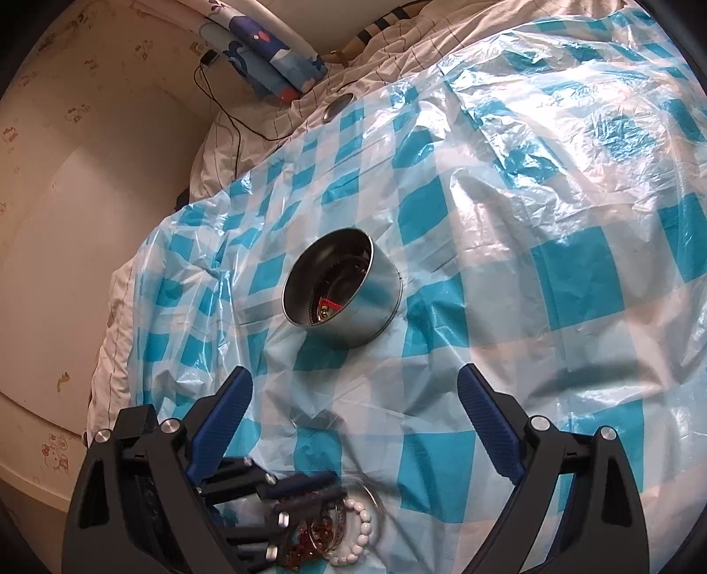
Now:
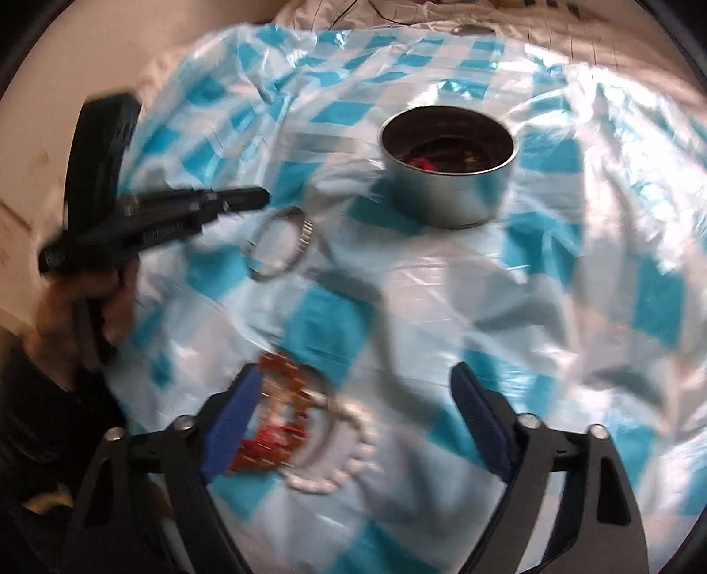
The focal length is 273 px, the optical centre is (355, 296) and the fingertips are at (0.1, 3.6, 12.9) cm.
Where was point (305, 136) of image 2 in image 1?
[250, 310]
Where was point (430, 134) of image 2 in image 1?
[318, 274]
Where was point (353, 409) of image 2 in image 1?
[351, 502]
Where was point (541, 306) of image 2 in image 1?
[443, 376]
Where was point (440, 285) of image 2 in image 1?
[368, 397]
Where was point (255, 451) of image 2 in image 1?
[302, 548]
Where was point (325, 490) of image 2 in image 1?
[350, 560]
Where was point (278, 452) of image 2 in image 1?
[317, 545]
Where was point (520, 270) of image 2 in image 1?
[420, 354]
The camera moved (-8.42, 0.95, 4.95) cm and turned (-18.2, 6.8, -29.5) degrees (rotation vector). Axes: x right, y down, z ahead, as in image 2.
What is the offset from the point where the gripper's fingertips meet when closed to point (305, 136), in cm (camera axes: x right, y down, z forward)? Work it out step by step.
Match in image 1: (250, 310)
Lens distortion: large, but it has little effect on this depth
With the camera's turn undone = (250, 310) rotated by (18.2, -6.8, 29.5) degrees = (235, 153)
Parallax in x = 235 - 305 = -70 px
Pixels from centre = 235 - 355 = -120 px
Depth = (focal length × move right - pixels from centre × move ahead) / parallax = (273 × (-8.42) - (-120) × 4.95) / (-70) = (-2298.66 - (-594)) / (-70) = -1704.66 / (-70) = 24.4 cm
Right of the camera ≈ -5.1 cm
Down from the camera ≈ -16.6 cm
From the fingertips = (right, down, depth) - fingertips = (-5.1, -16.6, 24.4) - (0.1, 3.6, 12.9) = (-5.2, -20.2, 11.5) cm
Between the fingers? no
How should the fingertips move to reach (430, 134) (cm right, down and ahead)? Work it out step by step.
Match in image 1: (318, 274)
Lens distortion: too large to triangulate
Estimated depth ≈ 18.3 cm
Right of the camera ≈ 6.0 cm
Down from the camera ≈ -12.9 cm
From the fingertips = (right, down, depth) - fingertips = (6.0, -12.9, 18.3) - (0.1, 3.6, 12.9) = (5.9, -16.5, 5.4) cm
Between the fingers? no
